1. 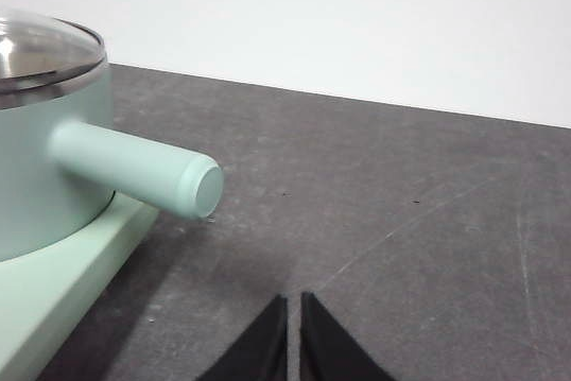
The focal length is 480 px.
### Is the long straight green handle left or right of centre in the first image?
Left

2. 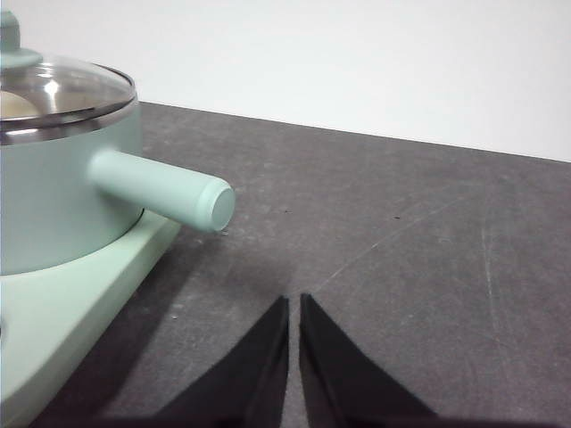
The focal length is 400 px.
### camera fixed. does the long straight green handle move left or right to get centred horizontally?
Right

